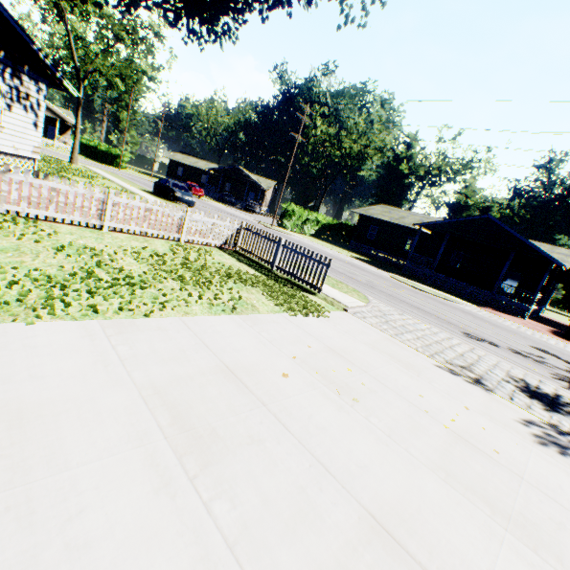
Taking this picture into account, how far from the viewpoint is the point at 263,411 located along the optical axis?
372 centimetres

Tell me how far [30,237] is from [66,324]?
4.33m

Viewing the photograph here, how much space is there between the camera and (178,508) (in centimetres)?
235

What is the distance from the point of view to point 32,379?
10.3 feet

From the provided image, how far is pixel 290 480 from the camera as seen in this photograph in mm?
2882

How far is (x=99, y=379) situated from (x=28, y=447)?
0.98 meters

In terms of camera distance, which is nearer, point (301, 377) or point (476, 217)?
point (301, 377)

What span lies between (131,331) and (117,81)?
3510 cm

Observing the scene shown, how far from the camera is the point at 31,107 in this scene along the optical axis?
1402 cm

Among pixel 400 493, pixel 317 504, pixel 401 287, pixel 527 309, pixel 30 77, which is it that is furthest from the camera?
pixel 527 309

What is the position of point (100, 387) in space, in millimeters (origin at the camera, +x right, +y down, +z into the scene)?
(-1963, 1090, 3300)

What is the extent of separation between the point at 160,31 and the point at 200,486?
40637 millimetres

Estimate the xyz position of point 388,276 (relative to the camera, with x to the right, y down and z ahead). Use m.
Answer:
(7.49, -0.63, 21.97)

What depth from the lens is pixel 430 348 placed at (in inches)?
323

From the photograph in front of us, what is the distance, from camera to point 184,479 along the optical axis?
8.47ft

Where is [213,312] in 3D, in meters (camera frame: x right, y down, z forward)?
(-1.42, 0.55, 6.12)

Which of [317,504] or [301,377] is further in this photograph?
[301,377]

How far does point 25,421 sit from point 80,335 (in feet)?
5.16

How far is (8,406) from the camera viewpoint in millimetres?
2755

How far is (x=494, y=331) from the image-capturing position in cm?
1369

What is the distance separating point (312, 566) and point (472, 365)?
7.28 metres

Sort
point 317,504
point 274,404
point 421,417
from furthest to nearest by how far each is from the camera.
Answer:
point 421,417 → point 274,404 → point 317,504

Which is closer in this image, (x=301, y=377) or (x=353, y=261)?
(x=301, y=377)
